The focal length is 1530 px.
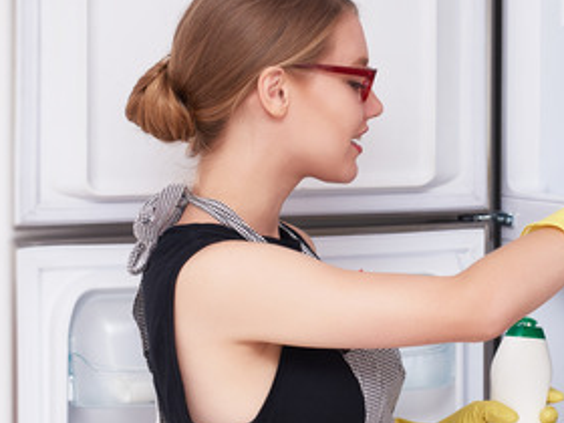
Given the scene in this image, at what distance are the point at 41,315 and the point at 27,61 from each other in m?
0.36

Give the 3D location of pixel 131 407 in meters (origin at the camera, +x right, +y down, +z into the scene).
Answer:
(-0.22, 0.29, 2.27)

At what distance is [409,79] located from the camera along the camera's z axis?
225 centimetres

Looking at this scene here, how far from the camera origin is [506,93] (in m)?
2.30

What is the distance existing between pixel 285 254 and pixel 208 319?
11 centimetres

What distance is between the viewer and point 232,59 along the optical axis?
70.9 inches

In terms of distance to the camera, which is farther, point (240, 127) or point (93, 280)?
point (93, 280)

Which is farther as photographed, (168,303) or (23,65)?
(23,65)

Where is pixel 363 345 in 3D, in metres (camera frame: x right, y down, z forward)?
(0.09, 0.15, 1.71)

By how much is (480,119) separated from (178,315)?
2.35 ft

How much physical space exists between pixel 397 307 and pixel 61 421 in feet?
2.37

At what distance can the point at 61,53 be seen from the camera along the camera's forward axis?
7.14 ft

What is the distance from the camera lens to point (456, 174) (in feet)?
7.51

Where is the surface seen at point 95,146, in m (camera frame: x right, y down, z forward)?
(-0.26, -0.09, 2.20)

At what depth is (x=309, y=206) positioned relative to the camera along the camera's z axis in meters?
2.26

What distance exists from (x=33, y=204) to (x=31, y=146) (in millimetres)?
83

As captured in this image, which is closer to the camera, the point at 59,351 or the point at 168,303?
the point at 168,303

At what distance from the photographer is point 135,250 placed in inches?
73.9

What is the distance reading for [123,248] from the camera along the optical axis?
2228 mm

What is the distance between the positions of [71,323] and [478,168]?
2.09 ft

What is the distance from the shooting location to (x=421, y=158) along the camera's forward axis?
2.27 meters
